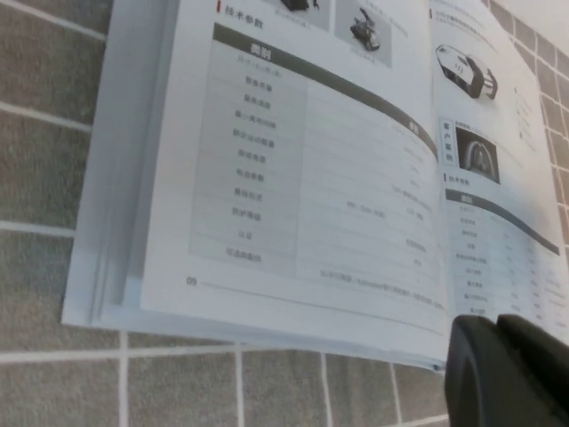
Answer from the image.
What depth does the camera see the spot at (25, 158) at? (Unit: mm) about 199 millimetres
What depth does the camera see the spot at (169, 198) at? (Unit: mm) about 188 millimetres
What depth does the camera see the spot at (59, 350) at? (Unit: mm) about 187 millimetres
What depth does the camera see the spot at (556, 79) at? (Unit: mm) about 645 millimetres
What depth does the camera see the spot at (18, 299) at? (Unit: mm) about 183 millimetres
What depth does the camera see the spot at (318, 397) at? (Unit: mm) about 256 millimetres
